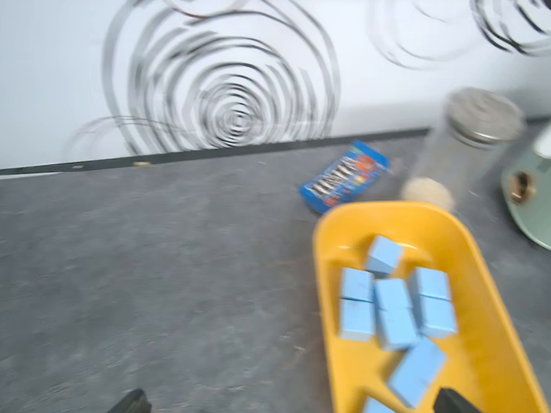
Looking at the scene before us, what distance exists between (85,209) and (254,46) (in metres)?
0.29

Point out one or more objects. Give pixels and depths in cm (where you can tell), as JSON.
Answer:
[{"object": "blue building blocks", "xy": [396, 320], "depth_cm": 28.8}, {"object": "blue candy packet", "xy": [343, 176], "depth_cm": 42.0}, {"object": "clear jar", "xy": [470, 135]}, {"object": "grey table", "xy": [93, 302], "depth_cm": 33.0}]

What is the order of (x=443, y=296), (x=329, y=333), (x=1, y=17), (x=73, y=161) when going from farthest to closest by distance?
(x=73, y=161)
(x=1, y=17)
(x=443, y=296)
(x=329, y=333)

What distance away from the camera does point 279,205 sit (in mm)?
404

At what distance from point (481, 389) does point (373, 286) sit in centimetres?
13.2

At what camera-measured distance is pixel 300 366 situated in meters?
0.29

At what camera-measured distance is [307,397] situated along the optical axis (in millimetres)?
280

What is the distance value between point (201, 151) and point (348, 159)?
22.3cm

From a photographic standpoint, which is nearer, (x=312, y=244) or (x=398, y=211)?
(x=398, y=211)

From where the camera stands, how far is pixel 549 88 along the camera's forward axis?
50.7 centimetres

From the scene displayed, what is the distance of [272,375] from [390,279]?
14.9 cm

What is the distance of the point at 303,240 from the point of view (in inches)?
14.76

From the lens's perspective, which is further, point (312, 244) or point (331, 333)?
point (312, 244)

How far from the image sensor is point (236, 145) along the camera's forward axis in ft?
1.63

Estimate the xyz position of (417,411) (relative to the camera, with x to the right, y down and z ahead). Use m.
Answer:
(0.134, 0.180, 0.272)

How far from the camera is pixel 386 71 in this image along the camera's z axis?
0.45 meters

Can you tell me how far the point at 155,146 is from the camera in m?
0.48

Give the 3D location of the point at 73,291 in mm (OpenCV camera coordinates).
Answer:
(-216, 86, 336)
